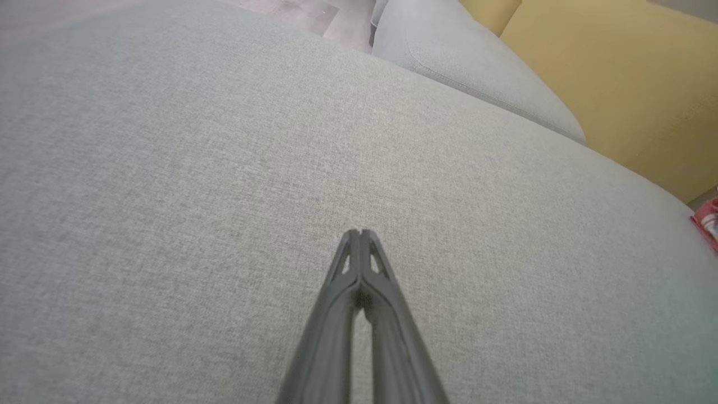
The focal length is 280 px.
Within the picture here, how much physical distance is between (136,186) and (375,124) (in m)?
0.18

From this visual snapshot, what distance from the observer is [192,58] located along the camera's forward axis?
229mm

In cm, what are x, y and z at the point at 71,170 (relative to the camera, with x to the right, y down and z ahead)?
(-15.0, -2.3, 13.6)

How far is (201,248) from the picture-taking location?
13.5cm

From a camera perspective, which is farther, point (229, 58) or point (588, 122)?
point (588, 122)

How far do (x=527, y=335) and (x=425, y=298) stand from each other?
0.239 ft

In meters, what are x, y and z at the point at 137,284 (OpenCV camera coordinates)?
(-0.099, 0.031, 0.119)

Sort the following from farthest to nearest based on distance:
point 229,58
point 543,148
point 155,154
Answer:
point 543,148
point 229,58
point 155,154

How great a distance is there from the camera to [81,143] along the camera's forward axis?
14.7 cm

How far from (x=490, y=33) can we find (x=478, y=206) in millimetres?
1334

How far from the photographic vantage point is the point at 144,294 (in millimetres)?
118

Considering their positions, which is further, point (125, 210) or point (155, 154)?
point (155, 154)

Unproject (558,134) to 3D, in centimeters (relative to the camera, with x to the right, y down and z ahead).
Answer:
(31.8, -12.6, 42.7)

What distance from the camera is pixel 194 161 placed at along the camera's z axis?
6.37 inches

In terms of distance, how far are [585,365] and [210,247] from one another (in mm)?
241

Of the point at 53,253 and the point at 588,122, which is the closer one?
the point at 53,253

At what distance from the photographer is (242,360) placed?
11.8cm

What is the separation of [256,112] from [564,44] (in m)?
1.25

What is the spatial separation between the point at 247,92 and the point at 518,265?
246 millimetres

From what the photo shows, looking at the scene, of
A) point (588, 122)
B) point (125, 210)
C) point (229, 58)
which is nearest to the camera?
point (125, 210)

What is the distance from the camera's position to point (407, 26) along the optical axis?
0.80 meters

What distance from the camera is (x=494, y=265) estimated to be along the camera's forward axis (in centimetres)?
19.0

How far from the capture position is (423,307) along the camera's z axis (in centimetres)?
15.6
